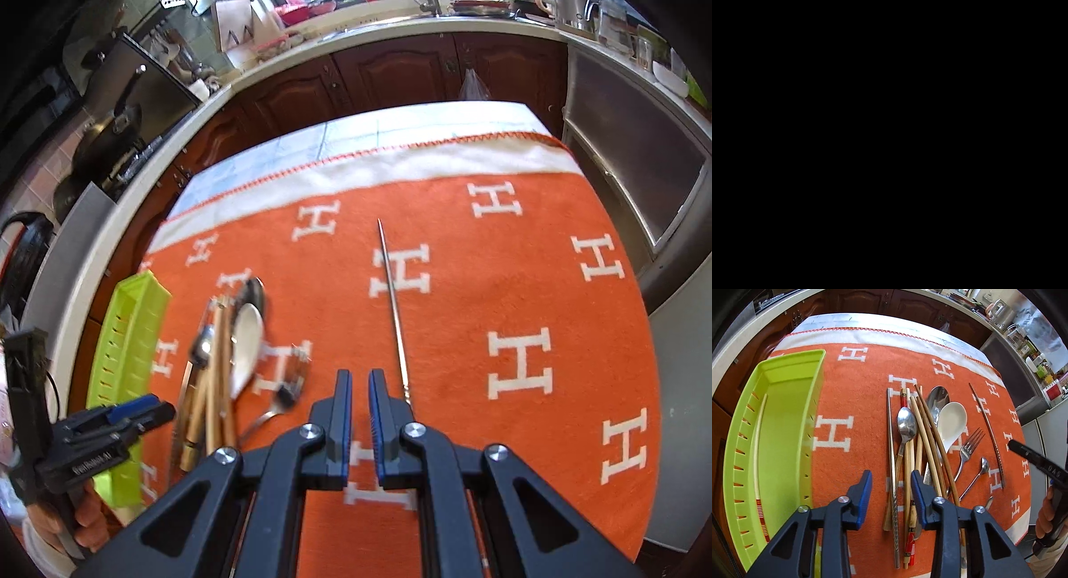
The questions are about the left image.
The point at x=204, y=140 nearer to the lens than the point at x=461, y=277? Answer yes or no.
no
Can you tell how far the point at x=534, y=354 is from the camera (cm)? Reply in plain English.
About 15.0 cm.
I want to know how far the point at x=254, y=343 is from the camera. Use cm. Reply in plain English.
The depth is 20.0 cm.
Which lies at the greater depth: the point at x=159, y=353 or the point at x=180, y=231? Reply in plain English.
It would be the point at x=180, y=231.
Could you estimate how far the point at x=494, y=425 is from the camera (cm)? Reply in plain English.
Approximately 14.1 cm.
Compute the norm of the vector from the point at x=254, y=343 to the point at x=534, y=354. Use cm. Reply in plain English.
Roughly 20.2 cm.
